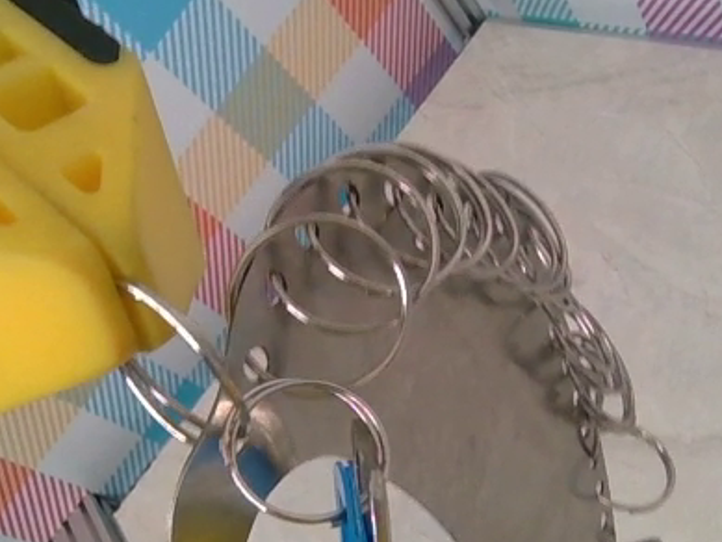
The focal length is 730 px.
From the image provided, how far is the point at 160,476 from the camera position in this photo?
0.784 meters

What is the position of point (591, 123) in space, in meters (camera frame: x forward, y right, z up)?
(0.679, 0.211, 0.134)

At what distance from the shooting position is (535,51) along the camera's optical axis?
78.0cm

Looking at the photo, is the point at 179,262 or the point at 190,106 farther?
the point at 190,106

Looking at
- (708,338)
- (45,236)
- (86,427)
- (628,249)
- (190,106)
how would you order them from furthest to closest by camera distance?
(86,427)
(190,106)
(628,249)
(708,338)
(45,236)

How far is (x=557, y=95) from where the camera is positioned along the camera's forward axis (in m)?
0.723

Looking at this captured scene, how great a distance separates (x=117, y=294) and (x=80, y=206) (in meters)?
0.010

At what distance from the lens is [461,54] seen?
85.6 cm

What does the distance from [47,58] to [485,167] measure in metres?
0.661

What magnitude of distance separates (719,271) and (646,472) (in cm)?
15.7

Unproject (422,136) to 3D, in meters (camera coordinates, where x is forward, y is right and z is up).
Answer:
(0.817, 0.068, 0.147)

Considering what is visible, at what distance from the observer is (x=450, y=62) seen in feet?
3.080

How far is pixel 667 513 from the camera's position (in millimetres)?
455

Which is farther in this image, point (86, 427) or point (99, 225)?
point (86, 427)

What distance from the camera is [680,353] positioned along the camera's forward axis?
509 millimetres

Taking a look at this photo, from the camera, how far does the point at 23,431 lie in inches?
30.58

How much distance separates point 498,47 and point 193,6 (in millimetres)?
328
